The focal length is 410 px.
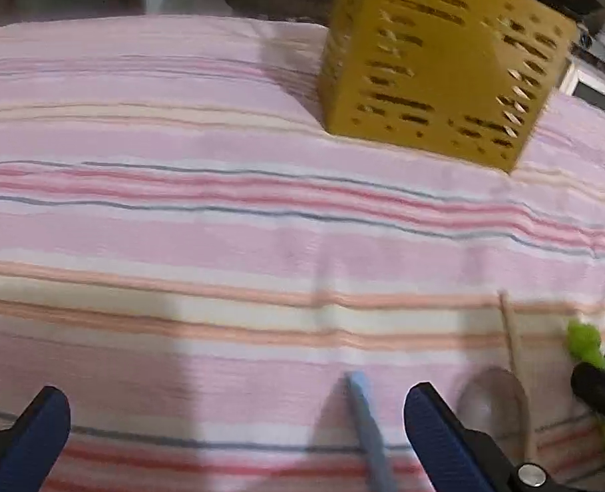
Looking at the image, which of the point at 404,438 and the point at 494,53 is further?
the point at 494,53

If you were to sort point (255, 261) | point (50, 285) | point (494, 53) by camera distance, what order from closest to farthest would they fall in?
point (50, 285) < point (255, 261) < point (494, 53)

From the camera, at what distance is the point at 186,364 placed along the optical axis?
0.138m

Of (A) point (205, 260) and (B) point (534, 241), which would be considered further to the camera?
(B) point (534, 241)

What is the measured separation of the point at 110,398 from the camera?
0.400 ft

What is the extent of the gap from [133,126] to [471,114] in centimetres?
21.8

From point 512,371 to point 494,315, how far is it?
0.095 ft

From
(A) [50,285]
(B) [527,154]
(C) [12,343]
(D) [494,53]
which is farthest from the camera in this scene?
(B) [527,154]

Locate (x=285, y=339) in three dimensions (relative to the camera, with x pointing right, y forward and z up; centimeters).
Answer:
(-0.6, 15.3, -3.5)

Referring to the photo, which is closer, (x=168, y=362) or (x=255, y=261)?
(x=168, y=362)

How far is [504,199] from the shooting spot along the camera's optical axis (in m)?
0.249

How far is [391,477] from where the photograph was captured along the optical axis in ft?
0.408

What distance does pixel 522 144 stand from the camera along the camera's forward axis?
0.272 meters

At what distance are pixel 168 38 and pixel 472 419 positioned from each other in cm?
36.1

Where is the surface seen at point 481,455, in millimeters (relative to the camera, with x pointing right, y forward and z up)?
(42, 77, -45)

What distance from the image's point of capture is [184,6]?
1.321 metres

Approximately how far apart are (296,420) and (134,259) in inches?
3.66

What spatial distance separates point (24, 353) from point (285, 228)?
12.6 centimetres

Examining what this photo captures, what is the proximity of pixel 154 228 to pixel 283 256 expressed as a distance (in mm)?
59

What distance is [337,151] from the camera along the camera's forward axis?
243 millimetres

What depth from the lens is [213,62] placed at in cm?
30.0

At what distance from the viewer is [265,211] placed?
19.7 cm

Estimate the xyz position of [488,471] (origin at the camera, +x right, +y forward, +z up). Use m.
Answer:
(0.041, 0.071, -0.046)
